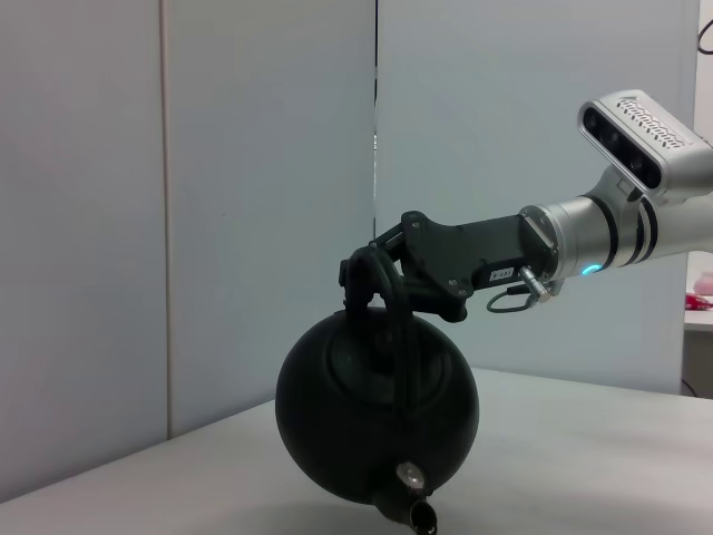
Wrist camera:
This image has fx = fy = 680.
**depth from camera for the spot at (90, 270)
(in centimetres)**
It's 55.4 cm away.

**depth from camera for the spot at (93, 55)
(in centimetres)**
It's 54.5 cm away.

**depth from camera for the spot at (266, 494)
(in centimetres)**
It's 51.5 cm away.

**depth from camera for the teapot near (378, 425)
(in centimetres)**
It's 36.8 cm away.

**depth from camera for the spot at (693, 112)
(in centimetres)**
It's 79.2 cm away.

